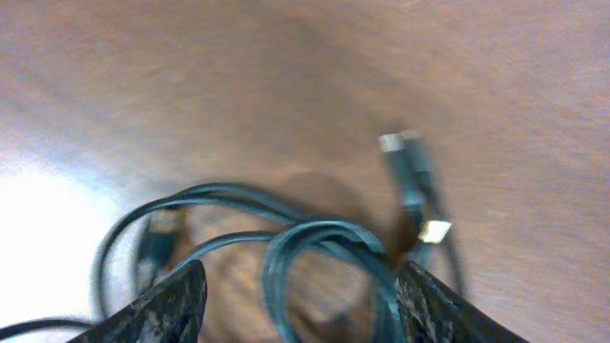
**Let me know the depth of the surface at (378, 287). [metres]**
0.162 metres

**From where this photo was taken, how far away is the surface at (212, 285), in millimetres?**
183 millimetres

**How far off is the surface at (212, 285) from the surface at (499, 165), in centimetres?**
18.0 centimetres

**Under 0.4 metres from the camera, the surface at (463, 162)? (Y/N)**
Y

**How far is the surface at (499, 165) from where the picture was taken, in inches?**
6.8 inches

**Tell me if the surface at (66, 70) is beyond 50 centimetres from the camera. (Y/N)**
N

